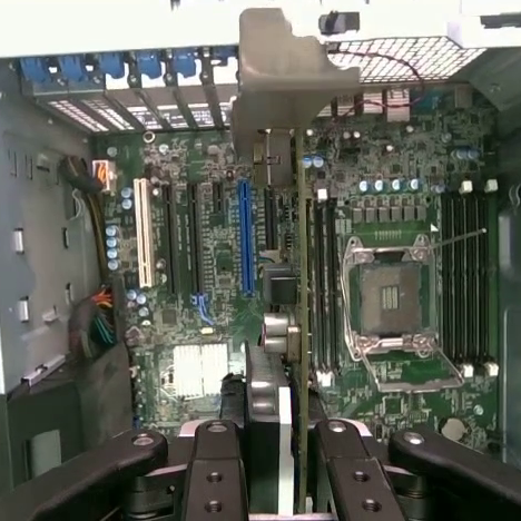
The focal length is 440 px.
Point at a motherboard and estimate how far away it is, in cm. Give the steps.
Pixel: (397, 187)
Endpoints: (123, 286), (496, 269)
Apparent size = √((496 − 123)² + (286 − 269)²) = 373 px
Real size ≈ 30.6 cm
Depth = focal length × real size ÷ apparent size = 440 × 30.6 ÷ 373 = 36.1 cm
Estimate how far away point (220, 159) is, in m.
0.355
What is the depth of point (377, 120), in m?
0.351
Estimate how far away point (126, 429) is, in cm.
32.7
